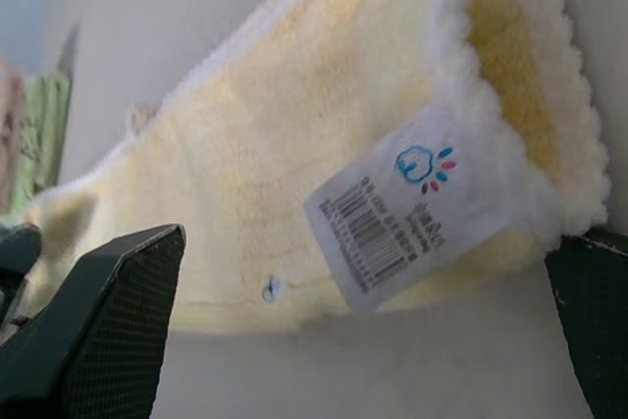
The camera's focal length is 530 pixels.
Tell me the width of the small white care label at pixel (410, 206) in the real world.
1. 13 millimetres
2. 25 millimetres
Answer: 2
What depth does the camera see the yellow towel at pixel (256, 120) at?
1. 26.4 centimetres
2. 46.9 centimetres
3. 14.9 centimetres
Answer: 3
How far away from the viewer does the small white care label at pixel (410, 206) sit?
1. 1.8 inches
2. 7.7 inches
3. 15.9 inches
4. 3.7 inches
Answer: 4
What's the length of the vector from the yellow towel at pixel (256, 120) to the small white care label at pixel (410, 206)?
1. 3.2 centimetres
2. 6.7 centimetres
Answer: 2
